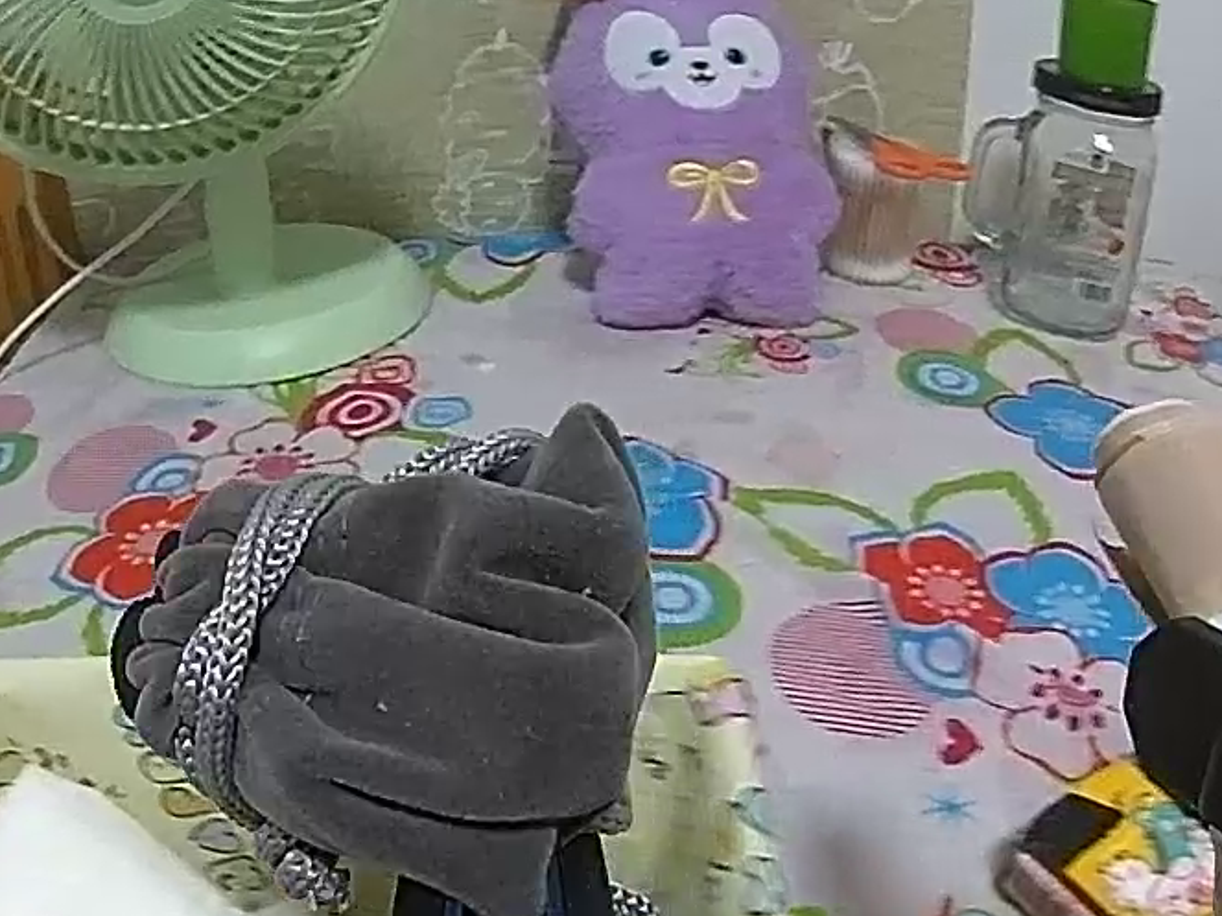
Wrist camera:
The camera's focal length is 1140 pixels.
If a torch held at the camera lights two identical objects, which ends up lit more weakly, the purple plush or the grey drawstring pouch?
The purple plush.

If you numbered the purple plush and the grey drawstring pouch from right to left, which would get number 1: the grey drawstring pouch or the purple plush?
The purple plush.

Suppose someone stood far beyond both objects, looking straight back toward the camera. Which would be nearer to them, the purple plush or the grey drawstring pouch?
The purple plush.

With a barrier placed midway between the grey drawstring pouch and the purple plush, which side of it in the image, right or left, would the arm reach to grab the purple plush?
Right.

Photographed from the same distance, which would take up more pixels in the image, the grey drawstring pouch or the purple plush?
The purple plush.

